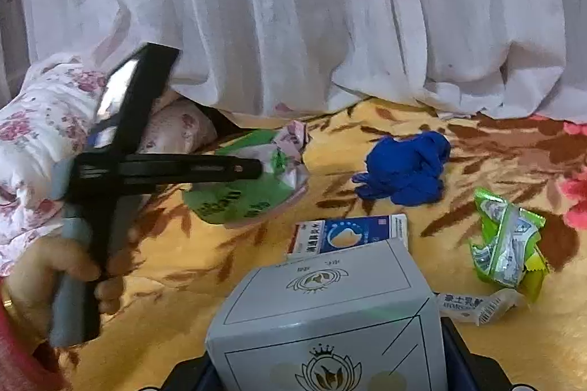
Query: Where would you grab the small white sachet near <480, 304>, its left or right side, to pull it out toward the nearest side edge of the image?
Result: right
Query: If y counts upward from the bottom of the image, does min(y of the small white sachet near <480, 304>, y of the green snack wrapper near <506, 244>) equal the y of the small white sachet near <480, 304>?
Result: yes
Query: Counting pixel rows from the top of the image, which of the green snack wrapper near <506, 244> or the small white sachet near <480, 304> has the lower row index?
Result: the green snack wrapper
